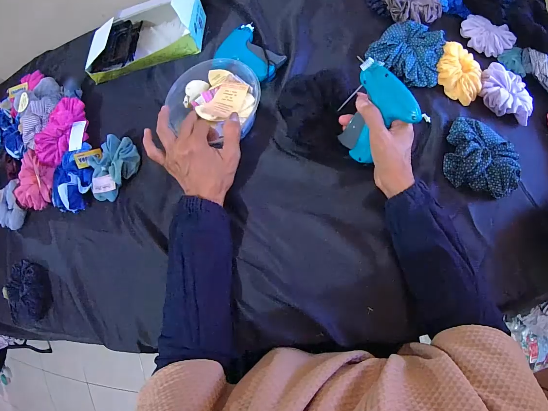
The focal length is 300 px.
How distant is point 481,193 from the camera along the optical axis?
37.4 cm

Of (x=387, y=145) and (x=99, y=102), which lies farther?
(x=99, y=102)

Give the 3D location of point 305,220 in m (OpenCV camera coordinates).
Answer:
(0.043, 0.021, 0.408)

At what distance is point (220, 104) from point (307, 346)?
37.0cm

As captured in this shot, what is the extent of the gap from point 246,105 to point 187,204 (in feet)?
0.562

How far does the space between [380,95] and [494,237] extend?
27.4 cm

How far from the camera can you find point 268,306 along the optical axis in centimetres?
38.7

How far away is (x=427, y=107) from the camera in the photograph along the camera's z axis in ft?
1.374

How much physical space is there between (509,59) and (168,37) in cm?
68.7

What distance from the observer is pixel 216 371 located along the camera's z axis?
31.3 cm

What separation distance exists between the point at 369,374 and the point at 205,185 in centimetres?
30.1

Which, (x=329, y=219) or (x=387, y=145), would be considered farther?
(x=329, y=219)

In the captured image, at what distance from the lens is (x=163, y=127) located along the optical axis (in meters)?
0.379

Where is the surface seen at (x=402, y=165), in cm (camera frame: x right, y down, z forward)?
(15.5, -4.9, 33.9)

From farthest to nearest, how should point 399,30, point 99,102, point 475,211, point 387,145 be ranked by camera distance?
1. point 99,102
2. point 399,30
3. point 475,211
4. point 387,145

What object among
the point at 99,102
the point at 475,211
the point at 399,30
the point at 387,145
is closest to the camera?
the point at 387,145

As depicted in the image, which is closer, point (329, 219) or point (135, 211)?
point (329, 219)

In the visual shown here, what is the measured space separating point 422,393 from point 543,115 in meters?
0.613

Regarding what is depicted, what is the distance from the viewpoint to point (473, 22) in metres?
0.426

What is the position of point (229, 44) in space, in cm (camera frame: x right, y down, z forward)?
(-8.9, -28.2, 47.5)

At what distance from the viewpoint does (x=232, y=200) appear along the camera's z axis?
43.0 cm

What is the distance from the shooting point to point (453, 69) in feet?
1.291

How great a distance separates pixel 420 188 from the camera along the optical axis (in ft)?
1.107
